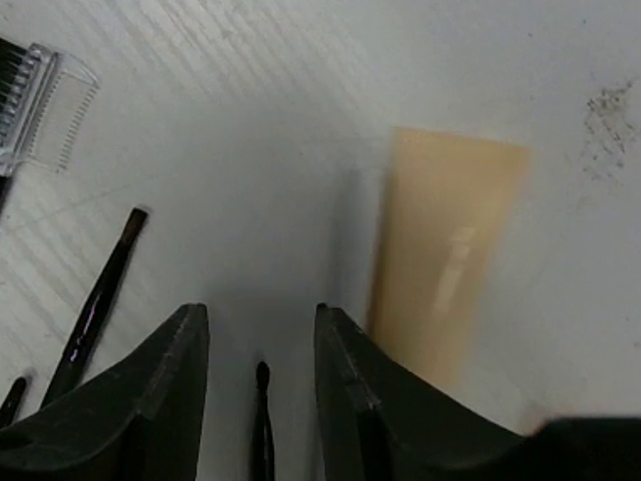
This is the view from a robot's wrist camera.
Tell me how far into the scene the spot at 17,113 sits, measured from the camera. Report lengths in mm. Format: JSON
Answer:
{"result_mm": 137}
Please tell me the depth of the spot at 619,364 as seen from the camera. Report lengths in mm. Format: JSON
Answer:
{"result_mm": 170}
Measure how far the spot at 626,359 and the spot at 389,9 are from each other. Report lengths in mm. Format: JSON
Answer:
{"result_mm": 102}
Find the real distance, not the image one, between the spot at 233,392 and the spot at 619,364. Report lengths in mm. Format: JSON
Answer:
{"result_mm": 95}
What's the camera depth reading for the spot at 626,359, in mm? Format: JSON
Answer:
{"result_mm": 170}
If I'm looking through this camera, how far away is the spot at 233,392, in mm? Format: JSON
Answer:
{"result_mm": 157}
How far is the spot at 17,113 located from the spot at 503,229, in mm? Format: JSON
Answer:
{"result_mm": 113}
